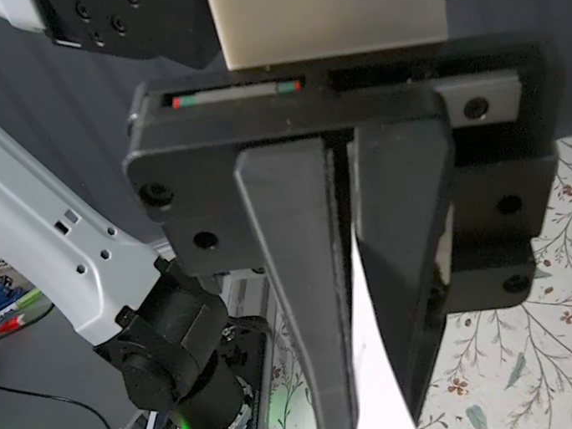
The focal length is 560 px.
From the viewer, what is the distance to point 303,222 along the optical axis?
10.8 cm

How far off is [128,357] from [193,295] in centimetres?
6.1

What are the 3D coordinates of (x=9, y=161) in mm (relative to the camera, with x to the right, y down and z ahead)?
(-165, -25, 376)

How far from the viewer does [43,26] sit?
0.756 feet

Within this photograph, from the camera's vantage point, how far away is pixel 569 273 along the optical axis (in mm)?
451

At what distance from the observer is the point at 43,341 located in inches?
28.13

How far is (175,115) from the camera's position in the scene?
131 mm

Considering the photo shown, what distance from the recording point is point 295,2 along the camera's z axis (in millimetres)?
127

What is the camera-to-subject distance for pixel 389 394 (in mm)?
81

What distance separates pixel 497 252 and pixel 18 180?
0.317 m

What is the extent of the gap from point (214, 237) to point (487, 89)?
71 mm

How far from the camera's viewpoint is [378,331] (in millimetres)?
91

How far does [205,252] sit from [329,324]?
0.052 m

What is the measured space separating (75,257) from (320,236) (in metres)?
0.310

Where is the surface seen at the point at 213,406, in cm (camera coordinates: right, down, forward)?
(-5.7, 14.5, 44.4)

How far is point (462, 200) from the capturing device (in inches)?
5.38

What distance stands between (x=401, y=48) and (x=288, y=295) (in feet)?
0.197

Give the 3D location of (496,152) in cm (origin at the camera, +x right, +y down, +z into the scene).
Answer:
(4.9, -1.3, 13.0)
